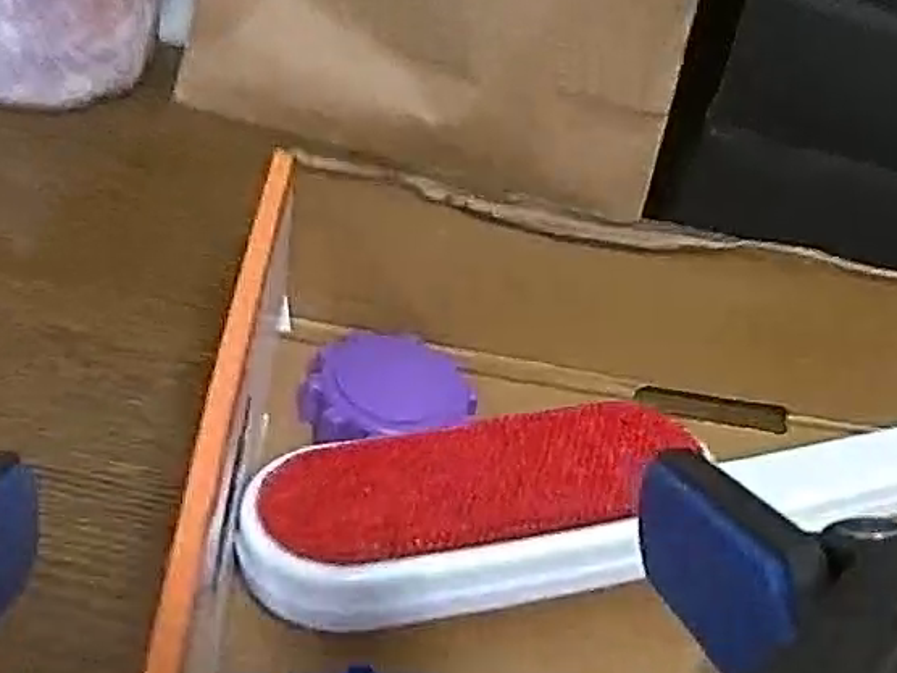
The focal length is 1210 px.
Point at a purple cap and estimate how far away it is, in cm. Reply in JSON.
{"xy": [370, 381], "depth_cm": 36.2}
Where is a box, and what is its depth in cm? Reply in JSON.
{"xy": [765, 346], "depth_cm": 38.6}
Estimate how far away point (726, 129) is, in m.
0.462
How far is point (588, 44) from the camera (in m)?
0.479
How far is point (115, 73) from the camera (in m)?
0.510
